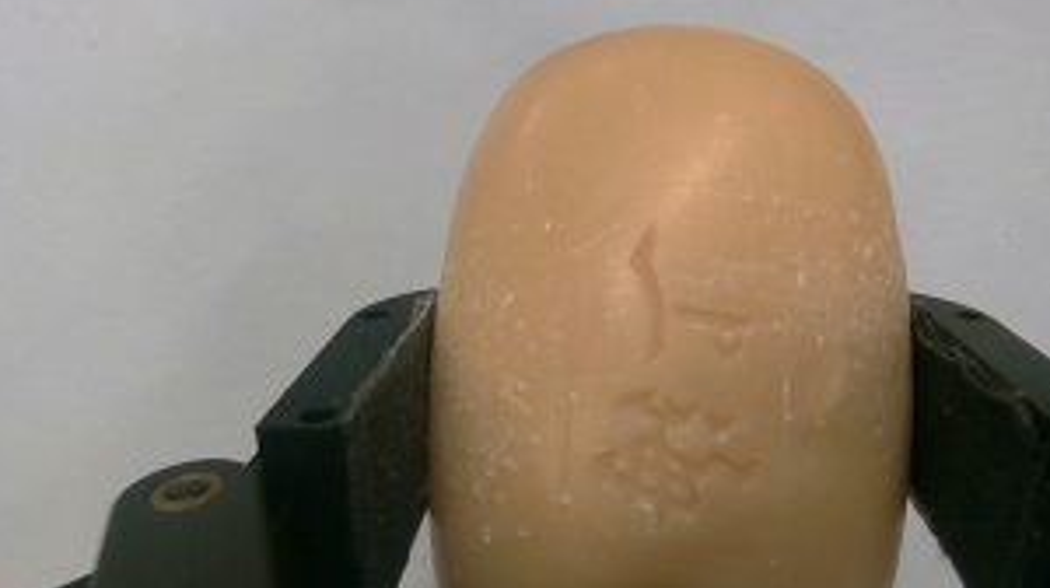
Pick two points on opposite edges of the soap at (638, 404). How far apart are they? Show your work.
Physical size ~ 5.4 cm
Endpoints: (432, 404), (908, 404)
Size in pixels = 908 - 432 = 476 px
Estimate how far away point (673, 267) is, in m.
0.077
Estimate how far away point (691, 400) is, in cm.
7.6
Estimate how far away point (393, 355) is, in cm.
8.3
